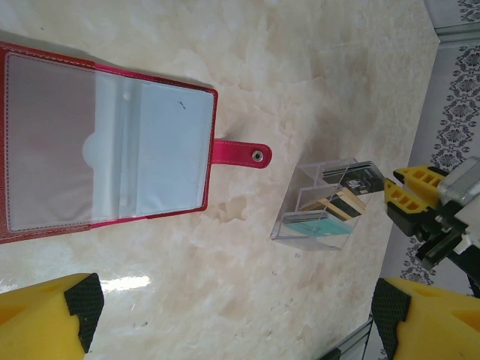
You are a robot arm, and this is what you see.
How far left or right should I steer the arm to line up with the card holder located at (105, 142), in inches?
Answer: left 3.2in
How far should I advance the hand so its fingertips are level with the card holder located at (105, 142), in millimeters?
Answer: 106mm
